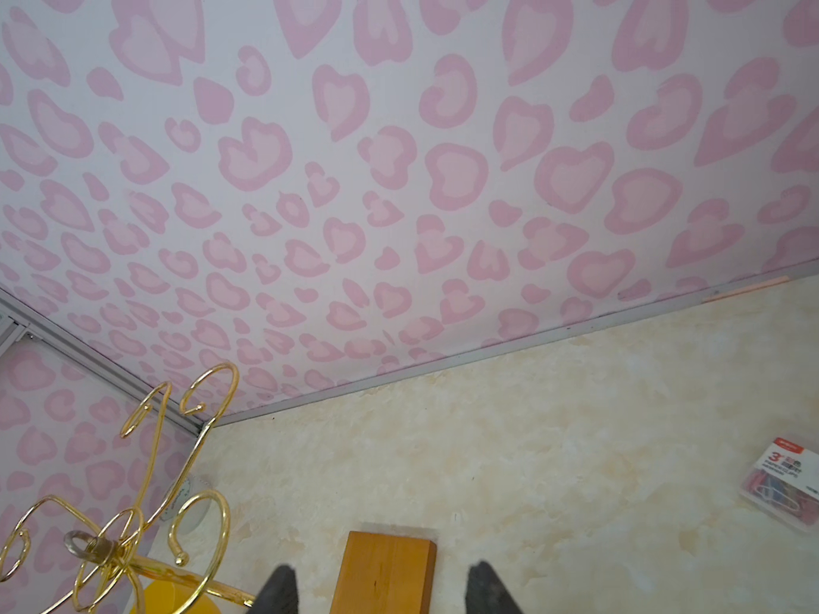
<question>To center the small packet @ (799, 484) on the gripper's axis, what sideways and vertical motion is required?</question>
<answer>Right 13.2 inches, then down 5.3 inches</answer>
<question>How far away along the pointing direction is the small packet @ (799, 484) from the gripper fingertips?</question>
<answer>6.8 inches</answer>
